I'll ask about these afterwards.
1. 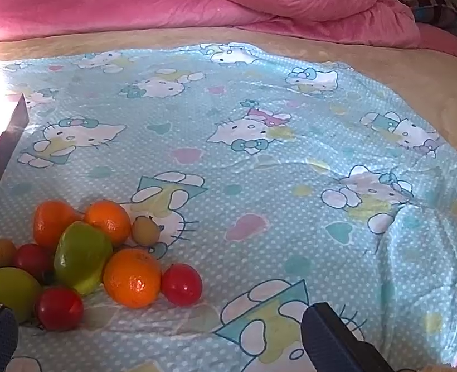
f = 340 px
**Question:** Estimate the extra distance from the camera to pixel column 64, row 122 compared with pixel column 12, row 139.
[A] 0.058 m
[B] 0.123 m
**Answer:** [A] 0.058 m

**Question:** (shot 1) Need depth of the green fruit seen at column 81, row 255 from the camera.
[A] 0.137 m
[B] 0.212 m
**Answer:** [B] 0.212 m

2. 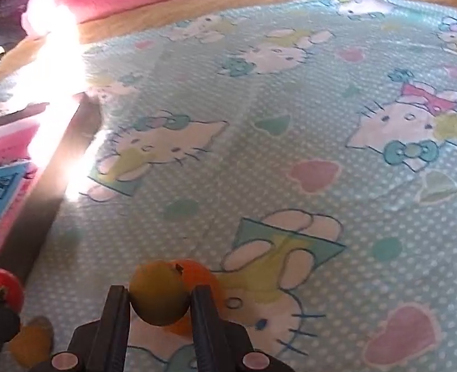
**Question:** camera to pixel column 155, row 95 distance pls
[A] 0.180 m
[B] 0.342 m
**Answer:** [B] 0.342 m

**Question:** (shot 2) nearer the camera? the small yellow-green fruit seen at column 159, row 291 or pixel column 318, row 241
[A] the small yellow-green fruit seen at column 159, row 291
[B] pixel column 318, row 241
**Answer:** [A] the small yellow-green fruit seen at column 159, row 291

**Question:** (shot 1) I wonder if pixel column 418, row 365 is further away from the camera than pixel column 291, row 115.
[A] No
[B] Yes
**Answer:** [A] No

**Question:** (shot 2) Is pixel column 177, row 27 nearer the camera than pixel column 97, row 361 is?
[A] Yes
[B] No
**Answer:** [B] No

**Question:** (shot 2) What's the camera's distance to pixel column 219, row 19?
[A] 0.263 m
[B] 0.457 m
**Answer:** [B] 0.457 m

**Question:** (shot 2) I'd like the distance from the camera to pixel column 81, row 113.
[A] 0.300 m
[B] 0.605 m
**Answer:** [A] 0.300 m

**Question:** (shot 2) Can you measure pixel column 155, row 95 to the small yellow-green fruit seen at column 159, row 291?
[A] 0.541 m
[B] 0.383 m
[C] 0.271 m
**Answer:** [C] 0.271 m

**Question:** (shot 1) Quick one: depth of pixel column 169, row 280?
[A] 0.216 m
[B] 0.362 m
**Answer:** [A] 0.216 m

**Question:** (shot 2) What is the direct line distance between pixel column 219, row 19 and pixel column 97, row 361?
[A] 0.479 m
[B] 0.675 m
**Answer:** [A] 0.479 m

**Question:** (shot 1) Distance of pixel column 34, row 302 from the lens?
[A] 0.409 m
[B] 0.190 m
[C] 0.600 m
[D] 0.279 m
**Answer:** [B] 0.190 m

